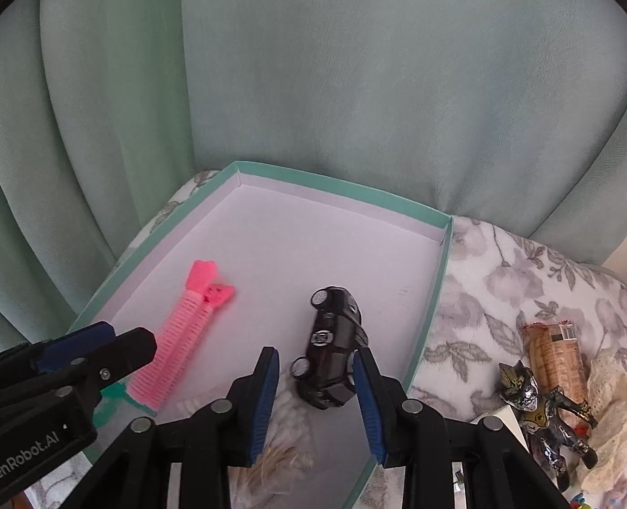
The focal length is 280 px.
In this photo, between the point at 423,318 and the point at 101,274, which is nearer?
the point at 423,318

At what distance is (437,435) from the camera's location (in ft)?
0.188

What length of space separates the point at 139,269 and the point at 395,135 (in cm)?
25.0

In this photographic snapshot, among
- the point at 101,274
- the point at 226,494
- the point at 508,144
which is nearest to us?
the point at 226,494

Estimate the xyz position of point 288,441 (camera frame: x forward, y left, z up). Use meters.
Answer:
(0.110, 0.012, -0.089)

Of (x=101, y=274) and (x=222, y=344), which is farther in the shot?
(x=101, y=274)

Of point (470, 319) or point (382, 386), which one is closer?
point (382, 386)

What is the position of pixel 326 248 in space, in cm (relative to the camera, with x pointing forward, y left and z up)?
(22.7, -1.1, 0.5)

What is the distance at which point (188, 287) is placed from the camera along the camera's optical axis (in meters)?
0.175

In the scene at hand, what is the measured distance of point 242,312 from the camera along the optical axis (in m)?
0.190

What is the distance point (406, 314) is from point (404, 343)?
2.2 centimetres

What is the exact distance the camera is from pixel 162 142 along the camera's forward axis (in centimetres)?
25.5

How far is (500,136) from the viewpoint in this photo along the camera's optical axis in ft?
0.558

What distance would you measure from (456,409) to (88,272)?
32.6 cm

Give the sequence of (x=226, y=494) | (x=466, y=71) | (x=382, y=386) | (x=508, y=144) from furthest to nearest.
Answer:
(x=508, y=144) → (x=466, y=71) → (x=382, y=386) → (x=226, y=494)

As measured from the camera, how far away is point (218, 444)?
0.057 metres

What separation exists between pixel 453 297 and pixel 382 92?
17.0 centimetres

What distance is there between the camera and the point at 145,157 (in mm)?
235

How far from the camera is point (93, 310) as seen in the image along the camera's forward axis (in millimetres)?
169

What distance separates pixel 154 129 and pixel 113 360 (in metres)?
0.250

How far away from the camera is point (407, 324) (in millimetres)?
177

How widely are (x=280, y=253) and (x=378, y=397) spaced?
161mm

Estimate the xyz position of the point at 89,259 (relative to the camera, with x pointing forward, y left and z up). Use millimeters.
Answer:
(201, 217, 2)
